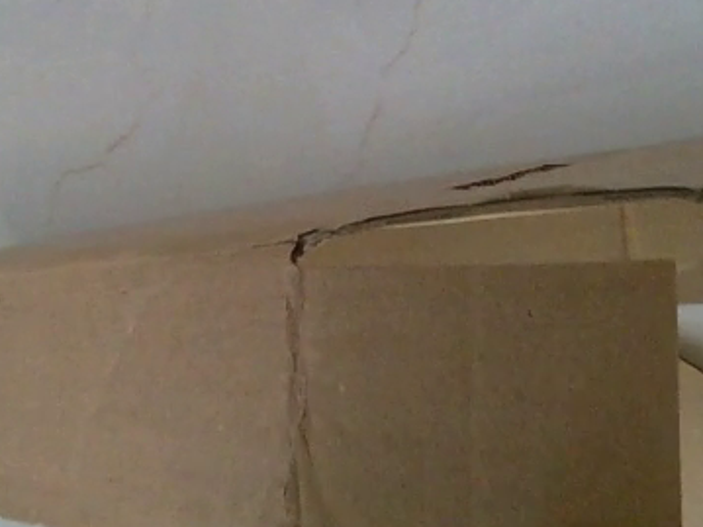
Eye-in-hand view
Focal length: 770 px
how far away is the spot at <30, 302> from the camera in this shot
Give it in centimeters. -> It's roughly 15.3 cm from the lens.
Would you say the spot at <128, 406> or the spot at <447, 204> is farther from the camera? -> I'd go with the spot at <447, 204>.
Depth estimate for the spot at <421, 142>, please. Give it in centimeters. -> Looks like 27.0 cm.
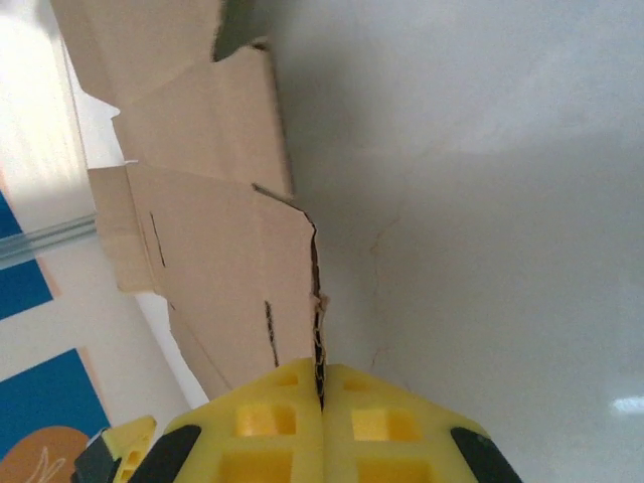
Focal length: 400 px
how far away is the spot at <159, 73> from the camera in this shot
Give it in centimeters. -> It's roughly 24.1 cm from the lens.
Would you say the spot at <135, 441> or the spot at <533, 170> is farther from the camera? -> I'd go with the spot at <135, 441>.
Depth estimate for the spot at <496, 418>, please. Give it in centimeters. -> Looks like 13.7 cm.
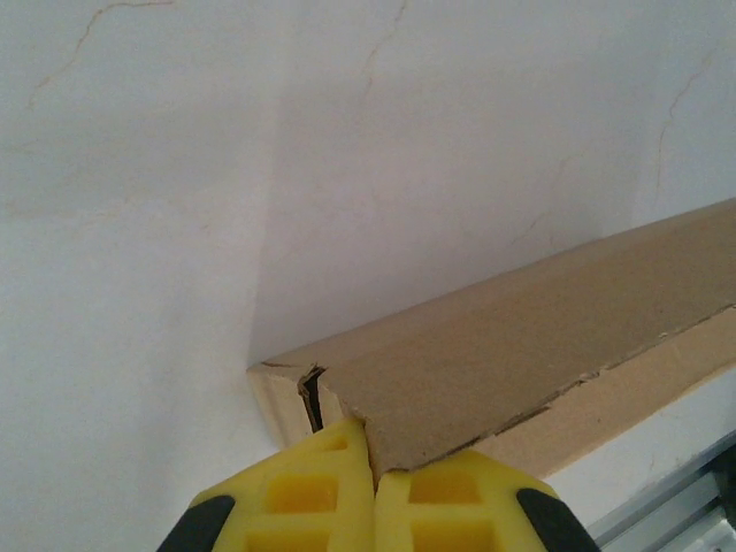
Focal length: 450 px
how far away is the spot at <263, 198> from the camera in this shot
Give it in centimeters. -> It's roughly 26.8 cm from the lens.
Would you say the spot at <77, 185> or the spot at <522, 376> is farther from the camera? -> I'd go with the spot at <77, 185>.
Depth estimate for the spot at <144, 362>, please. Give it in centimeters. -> Looks like 23.8 cm.
